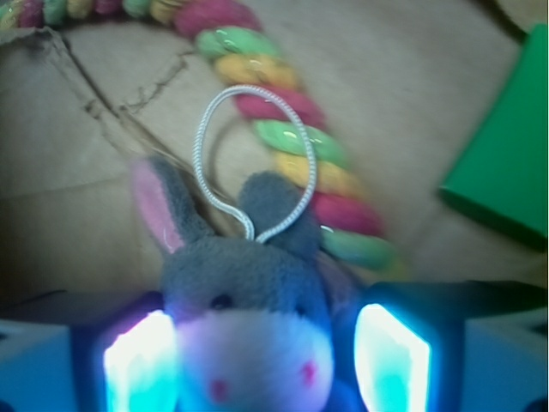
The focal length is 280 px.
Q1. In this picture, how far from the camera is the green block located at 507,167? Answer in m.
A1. 0.065 metres

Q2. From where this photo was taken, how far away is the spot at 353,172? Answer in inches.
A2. 3.3 inches

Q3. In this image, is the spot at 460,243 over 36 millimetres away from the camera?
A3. Yes

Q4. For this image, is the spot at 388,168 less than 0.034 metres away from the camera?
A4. No

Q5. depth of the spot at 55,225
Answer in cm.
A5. 8.8 centimetres

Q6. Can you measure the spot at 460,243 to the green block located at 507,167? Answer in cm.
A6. 2.5 centimetres

